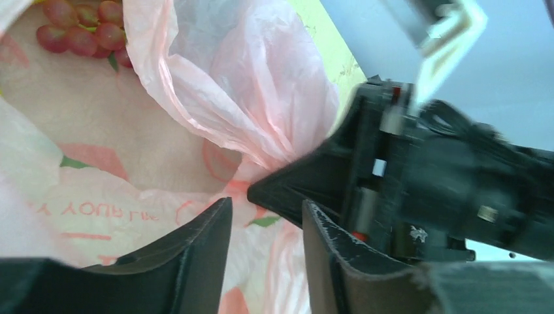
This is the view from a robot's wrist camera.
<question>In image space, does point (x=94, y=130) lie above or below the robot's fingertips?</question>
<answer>above</answer>
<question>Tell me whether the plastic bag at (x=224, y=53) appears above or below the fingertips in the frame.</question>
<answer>above</answer>
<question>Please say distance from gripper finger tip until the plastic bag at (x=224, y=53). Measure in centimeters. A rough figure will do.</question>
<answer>11</answer>
